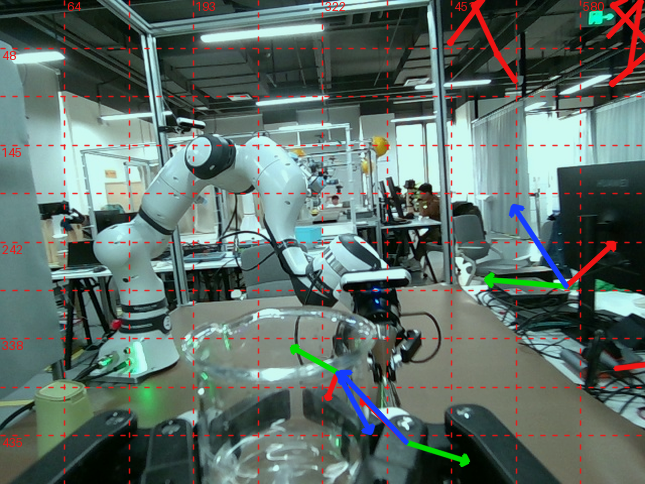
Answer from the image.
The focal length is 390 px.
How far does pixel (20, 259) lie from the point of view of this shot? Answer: Relative to the camera, pixel (20, 259) sits at a depth of 1605 millimeters.
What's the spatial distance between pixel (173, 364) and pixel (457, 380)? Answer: The vector from pixel (173, 364) to pixel (457, 380) has a length of 736 millimeters.
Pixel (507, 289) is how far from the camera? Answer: Pixel (507, 289) has a depth from the camera of 1359 millimeters.
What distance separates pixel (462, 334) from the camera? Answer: The z-distance from the camera to pixel (462, 334) is 1118 millimeters.
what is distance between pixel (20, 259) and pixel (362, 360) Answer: Pixel (362, 360) lies at a distance from pixel (20, 259) of about 1969 millimeters.
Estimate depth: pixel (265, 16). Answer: The distance from the camera to pixel (265, 16) is 1492 millimeters.
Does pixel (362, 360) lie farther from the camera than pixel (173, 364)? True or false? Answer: false
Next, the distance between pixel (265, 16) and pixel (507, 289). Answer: The distance of pixel (265, 16) from pixel (507, 289) is about 1359 millimeters.
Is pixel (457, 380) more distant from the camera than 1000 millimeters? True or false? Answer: false
